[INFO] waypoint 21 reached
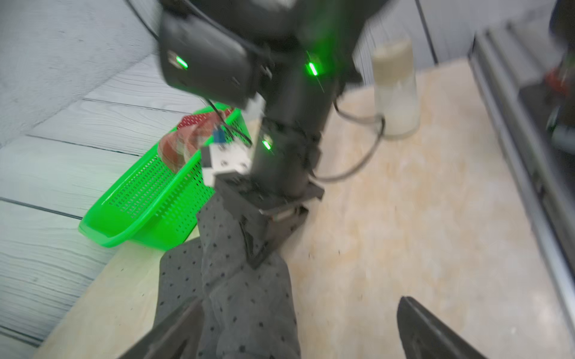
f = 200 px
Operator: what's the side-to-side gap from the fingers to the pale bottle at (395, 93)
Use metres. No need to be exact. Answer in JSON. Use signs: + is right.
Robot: {"right_m": 0.14}
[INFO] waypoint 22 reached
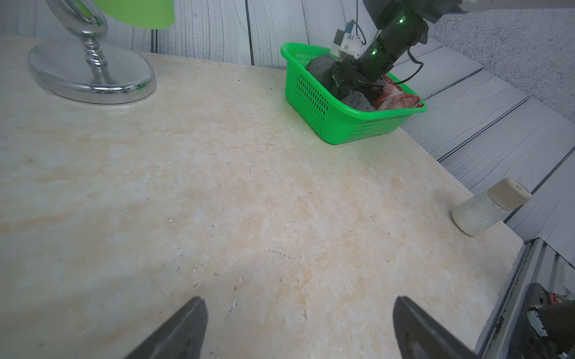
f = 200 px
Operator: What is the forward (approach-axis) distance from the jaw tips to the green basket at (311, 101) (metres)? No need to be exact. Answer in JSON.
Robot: {"answer_m": 0.38}
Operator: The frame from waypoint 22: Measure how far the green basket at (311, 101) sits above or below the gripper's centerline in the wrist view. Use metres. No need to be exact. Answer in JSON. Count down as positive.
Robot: {"down_m": -0.05}
